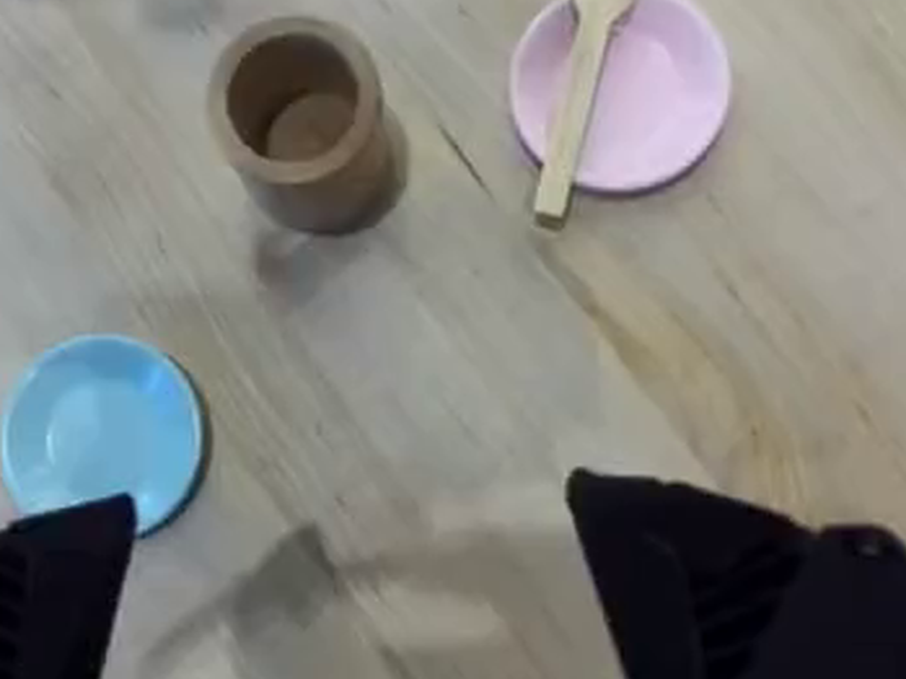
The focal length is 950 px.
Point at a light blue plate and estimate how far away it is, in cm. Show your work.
Pixel: (102, 426)
Edge pixels: (6, 413), (203, 449)
Apparent size = sqrt((203 - 6)^2 + (449 - 413)^2) = 200 px
Actual size: about 7.9 cm
Distance from the camera = focal length * actual size / apparent size = 950 * 7.9 / 200 = 37.5 cm
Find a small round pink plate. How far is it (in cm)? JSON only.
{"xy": [663, 86], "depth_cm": 34.9}
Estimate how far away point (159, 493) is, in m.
0.356
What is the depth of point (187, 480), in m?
0.352
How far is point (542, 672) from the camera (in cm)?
34.1
